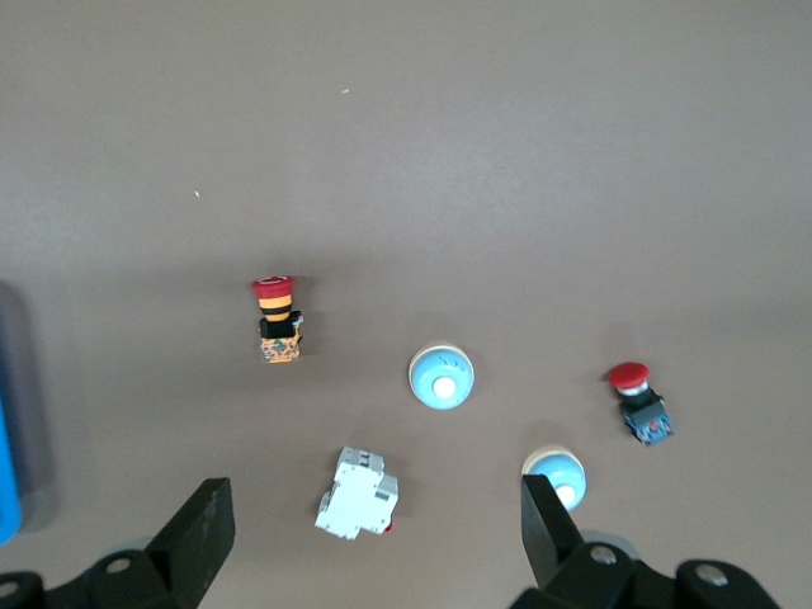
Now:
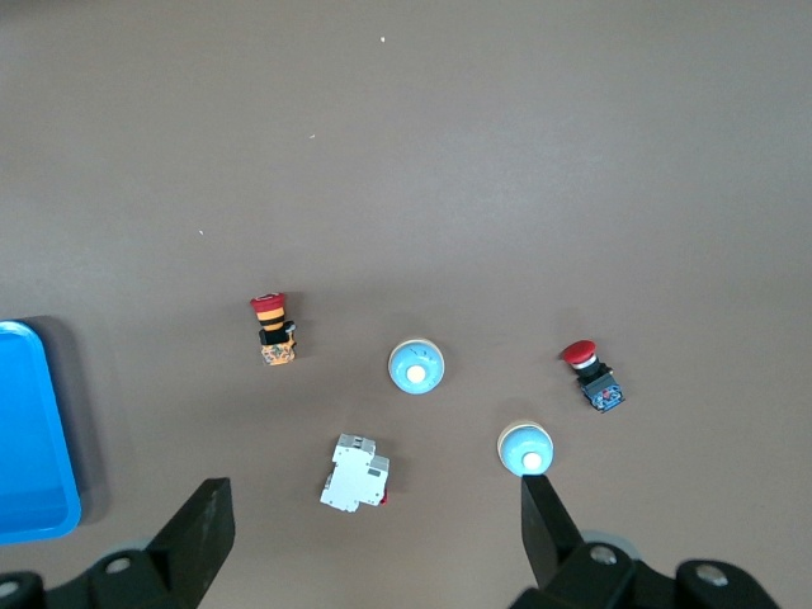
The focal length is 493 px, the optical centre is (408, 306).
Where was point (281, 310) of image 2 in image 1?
[288, 297]
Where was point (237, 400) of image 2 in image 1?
[225, 399]
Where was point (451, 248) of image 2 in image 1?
[495, 242]
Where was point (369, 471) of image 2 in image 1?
[377, 494]
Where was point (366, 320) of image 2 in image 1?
[387, 317]
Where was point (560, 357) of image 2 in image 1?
[604, 378]
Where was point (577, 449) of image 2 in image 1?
[610, 482]
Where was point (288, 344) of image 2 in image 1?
[294, 339]
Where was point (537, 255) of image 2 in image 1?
[593, 260]
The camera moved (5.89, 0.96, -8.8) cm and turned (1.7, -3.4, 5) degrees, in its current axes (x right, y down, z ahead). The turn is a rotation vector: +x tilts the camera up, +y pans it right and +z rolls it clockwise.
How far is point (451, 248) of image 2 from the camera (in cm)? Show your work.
Match in image 1: (495, 242)
Lens distortion: small
With the camera's turn undone = (495, 242) rotated by (-1.7, 3.4, -5) degrees = (520, 247)
Shift in x = 520 - 451 = 69 px
Pixels from centre = 520 - 408 = 112 px
Depth = (focal length * move right - pixels from centre * move ahead) / shift = (493 * 5.89 - 112 * (-8.8)) / 69 = (2903.77 - (-985.6)) / 69 = 3889.37 / 69 = 56.4 cm
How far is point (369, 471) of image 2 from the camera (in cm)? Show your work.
Match in image 1: (377, 494)
Lens distortion: small
With the camera's turn undone = (377, 494) rotated by (-1.7, 3.4, -5) degrees = (423, 511)
Shift in x = 423 - 369 = 54 px
Pixels from centre = 423 - 408 = 15 px
Depth = (focal length * move right - pixels from centre * move ahead) / shift = (493 * 5.89 - 15 * (-8.8)) / 54 = (2903.77 - (-132)) / 54 = 3035.77 / 54 = 56.2 cm
